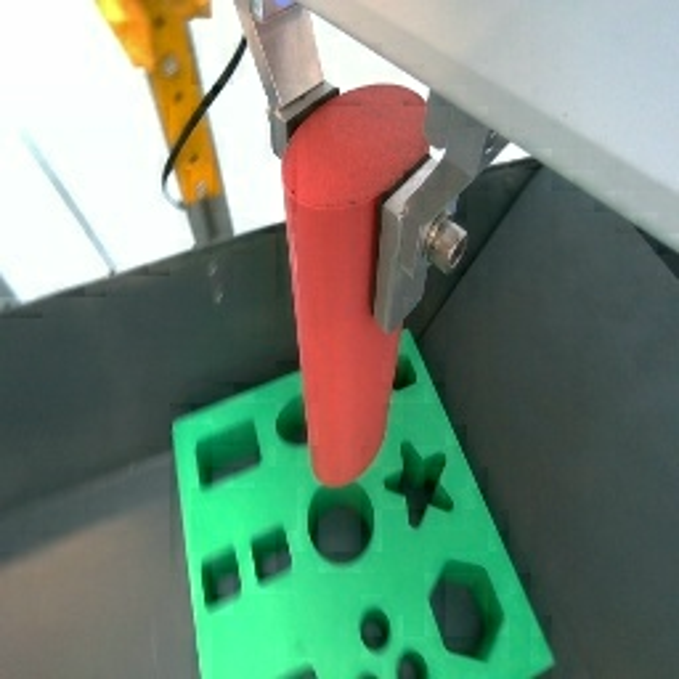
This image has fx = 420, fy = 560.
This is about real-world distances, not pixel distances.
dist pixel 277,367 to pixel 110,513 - 183 mm.
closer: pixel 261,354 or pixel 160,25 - Pixel 160,25.
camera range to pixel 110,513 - 377 mm.
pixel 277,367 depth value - 403 mm.
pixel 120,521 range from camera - 374 mm.
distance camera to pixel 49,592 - 347 mm.
